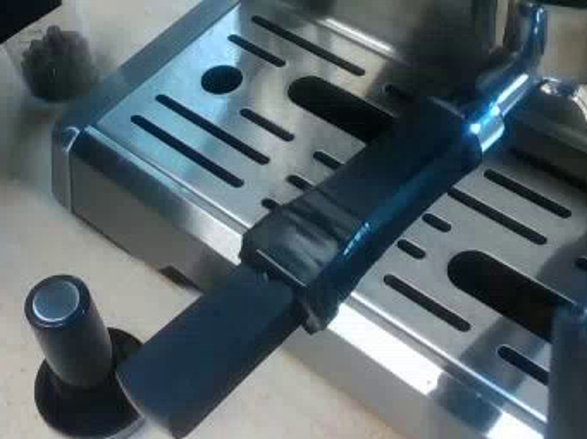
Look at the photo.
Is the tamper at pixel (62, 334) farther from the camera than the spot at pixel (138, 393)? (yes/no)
yes
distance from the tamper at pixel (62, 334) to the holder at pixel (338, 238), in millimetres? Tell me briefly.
Just about 148 mm.
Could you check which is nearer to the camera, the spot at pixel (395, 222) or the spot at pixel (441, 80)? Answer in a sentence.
The closer one is the spot at pixel (395, 222).
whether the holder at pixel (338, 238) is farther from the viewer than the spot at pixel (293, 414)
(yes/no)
no
